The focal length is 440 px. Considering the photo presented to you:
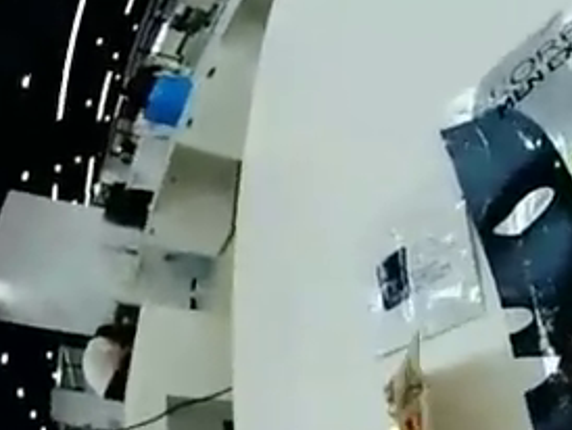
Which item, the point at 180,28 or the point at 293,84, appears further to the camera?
the point at 180,28

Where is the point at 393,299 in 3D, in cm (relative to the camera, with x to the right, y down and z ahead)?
(4.6, 3.6, 18.2)

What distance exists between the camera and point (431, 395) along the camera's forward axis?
14.4cm

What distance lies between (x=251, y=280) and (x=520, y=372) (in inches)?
11.46

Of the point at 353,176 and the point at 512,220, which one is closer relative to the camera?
the point at 512,220

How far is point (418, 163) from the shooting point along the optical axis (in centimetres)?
19.3

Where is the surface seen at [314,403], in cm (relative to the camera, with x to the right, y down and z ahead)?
(1.2, 10.2, 22.7)

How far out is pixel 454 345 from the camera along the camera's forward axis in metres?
0.141

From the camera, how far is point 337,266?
239 millimetres

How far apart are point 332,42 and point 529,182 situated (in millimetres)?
282

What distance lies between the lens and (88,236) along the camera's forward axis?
4.074m

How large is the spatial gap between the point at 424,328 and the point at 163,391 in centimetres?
181.6

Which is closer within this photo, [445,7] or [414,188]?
[414,188]

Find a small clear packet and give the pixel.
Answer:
[426,272]

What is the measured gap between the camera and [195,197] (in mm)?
3794

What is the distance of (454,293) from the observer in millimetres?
148

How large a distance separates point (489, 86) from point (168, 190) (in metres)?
3.707

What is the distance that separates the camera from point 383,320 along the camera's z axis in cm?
18.5
